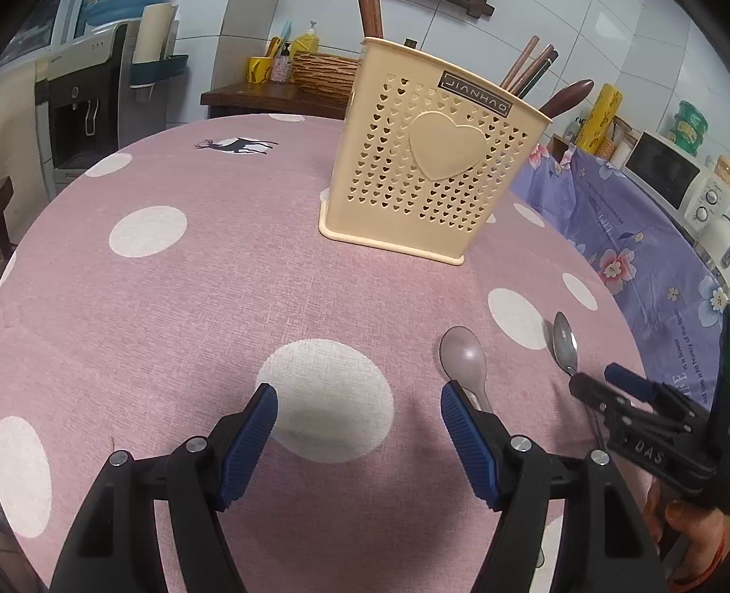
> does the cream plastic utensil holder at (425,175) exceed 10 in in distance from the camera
nope
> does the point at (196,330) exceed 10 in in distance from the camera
nope
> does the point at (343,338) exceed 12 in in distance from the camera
nope
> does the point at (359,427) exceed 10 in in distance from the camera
nope
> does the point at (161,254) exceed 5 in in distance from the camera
yep
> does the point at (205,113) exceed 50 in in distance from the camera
nope
